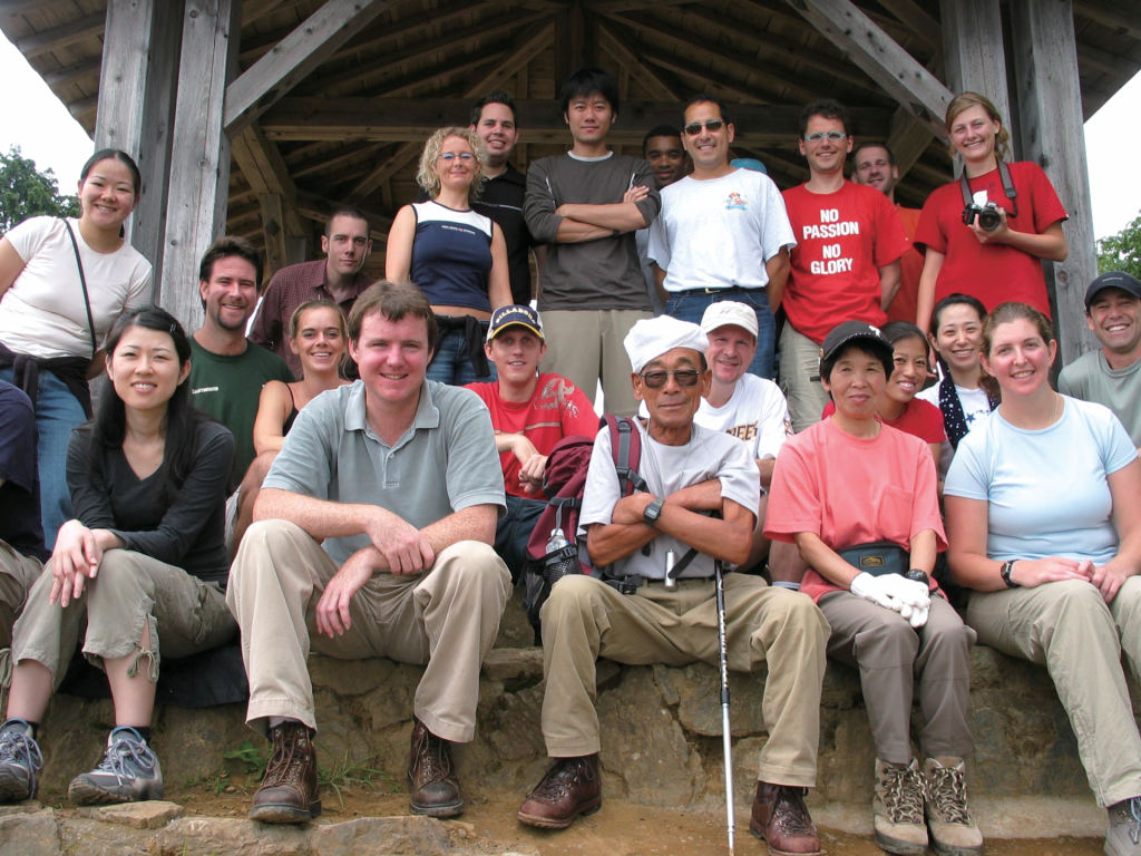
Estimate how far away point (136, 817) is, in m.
2.54
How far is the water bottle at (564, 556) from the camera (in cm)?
321.1
